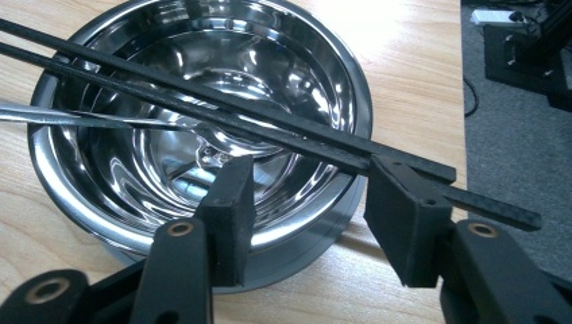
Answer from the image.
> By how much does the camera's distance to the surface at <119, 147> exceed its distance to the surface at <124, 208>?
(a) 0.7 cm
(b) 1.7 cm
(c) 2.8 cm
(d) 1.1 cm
c
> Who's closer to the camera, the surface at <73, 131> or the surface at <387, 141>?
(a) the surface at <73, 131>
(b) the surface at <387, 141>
a
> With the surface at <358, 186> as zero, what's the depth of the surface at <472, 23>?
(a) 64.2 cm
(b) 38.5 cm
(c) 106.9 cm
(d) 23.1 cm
c
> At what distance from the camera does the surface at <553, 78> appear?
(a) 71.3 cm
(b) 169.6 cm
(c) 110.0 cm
c
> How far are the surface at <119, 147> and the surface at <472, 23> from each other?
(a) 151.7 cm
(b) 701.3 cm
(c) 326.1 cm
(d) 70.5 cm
a
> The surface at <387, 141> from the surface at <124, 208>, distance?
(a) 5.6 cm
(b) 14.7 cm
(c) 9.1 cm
b
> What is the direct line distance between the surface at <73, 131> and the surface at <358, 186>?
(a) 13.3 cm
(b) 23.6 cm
a
